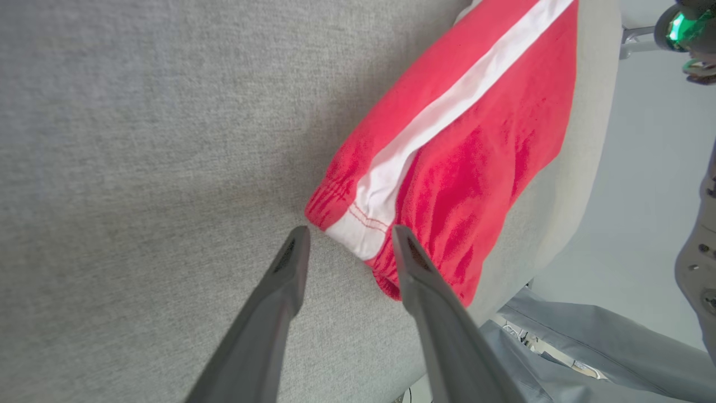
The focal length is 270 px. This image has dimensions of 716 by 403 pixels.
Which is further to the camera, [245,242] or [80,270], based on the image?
[245,242]

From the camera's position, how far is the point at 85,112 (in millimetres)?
89

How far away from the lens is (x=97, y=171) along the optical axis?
9.4 cm

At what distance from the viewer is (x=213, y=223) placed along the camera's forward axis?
0.405 feet

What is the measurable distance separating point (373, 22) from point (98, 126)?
0.146m

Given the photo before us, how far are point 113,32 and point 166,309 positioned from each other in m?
0.109

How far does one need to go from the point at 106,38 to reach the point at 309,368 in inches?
7.98

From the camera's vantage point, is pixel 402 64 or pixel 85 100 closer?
pixel 85 100

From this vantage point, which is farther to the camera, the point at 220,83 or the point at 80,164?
the point at 220,83

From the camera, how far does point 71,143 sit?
0.290 ft

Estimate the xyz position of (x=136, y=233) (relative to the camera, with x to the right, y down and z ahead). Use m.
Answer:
(-0.086, 0.008, 0.105)

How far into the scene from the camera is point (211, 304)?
131 millimetres

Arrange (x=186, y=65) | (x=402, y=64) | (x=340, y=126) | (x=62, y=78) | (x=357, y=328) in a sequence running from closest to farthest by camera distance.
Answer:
(x=62, y=78) < (x=186, y=65) < (x=340, y=126) < (x=402, y=64) < (x=357, y=328)

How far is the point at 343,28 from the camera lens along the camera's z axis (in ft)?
0.486

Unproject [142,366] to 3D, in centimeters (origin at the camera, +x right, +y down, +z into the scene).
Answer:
(-9.4, 6.7, 11.7)

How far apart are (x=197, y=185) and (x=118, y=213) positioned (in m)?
0.029

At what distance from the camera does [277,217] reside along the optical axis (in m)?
0.144

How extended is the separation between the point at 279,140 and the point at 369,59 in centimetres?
7.7

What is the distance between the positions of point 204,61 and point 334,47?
6.8cm

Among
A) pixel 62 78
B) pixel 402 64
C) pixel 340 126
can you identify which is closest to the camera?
pixel 62 78

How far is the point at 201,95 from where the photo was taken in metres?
0.111

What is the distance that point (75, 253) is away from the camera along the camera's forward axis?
9.4 cm

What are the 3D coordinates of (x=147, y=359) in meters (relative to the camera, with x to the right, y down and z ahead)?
(-0.092, 0.065, 0.118)
